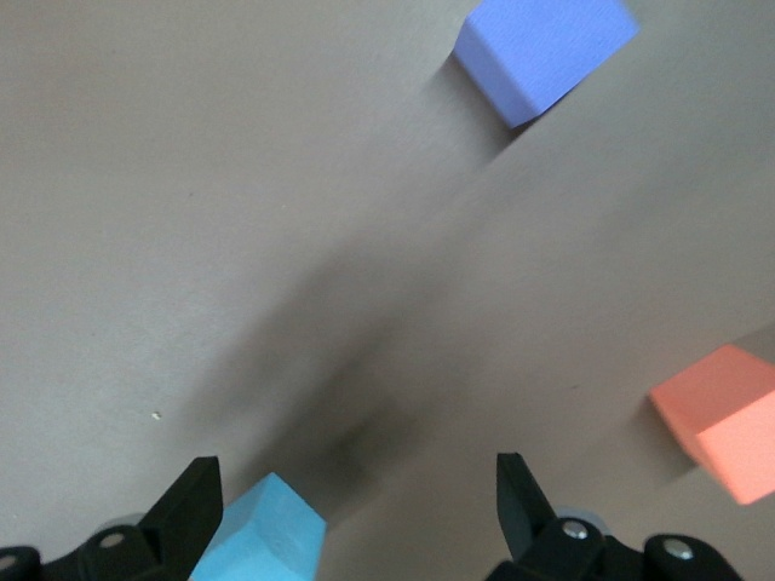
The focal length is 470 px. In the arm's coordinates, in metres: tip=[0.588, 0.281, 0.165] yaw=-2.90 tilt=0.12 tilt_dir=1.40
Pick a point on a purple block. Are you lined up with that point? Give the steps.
Purple block: at (545, 42)
Where the gripper would land: (384, 323)
Error right in the picture: about 0.084 m
Error up in the picture: about 0.160 m
Picture right, in the arm's axes = (cos(yaw), sin(yaw)) = (cos(-2.90), sin(-2.90)) = (-0.971, -0.239)
Picture up, in the arm's axes = (-sin(yaw), cos(yaw)) = (0.239, -0.971)
Move = error right * picture right + error up * picture up = 0.084 * (-0.971, -0.239) + 0.160 * (0.239, -0.971) = (-0.043, -0.175) m
Goal = tip + move = (0.588, 0.281) + (-0.043, -0.175) = (0.545, 0.106) m
Distance to move = sqrt((-0.043)^2 + (-0.175)^2) = 0.180 m
Lined up (within 0.02 m)? 0.180 >= 0.02, so no
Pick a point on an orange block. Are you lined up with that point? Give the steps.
Orange block: at (722, 424)
Where the gripper would land: (384, 323)
Error right in the picture: about 0.205 m
Error up in the picture: about -0.049 m
Picture right, in the arm's axes = (cos(yaw), sin(yaw)) = (cos(-2.90), sin(-2.90)) = (-0.971, -0.239)
Picture up, in the arm's axes = (-sin(yaw), cos(yaw)) = (0.239, -0.971)
Move = error right * picture right + error up * picture up = 0.205 * (-0.971, -0.239) + (-0.049) * (0.239, -0.971) = (-0.211, -0.001) m
Goal = tip + move = (0.588, 0.281) + (-0.211, -0.001) = (0.377, 0.280) m
Distance to move = sqrt((-0.211)^2 + (-0.001)^2) = 0.211 m
Lined up (within 0.02 m)? 0.211 >= 0.02, so no
